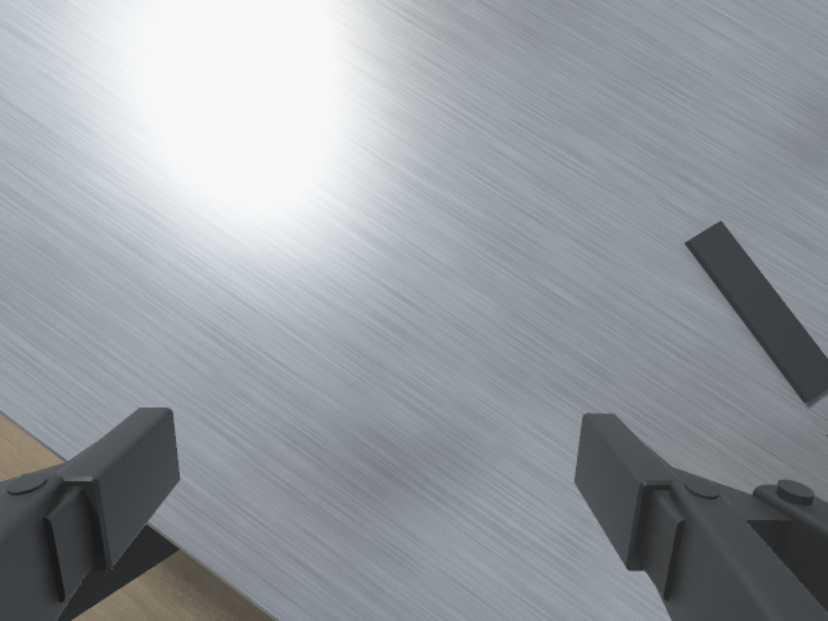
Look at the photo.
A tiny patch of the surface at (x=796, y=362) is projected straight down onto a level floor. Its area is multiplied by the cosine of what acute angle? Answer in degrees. 0
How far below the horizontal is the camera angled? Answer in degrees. 77
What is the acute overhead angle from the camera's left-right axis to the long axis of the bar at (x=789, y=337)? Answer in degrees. 59
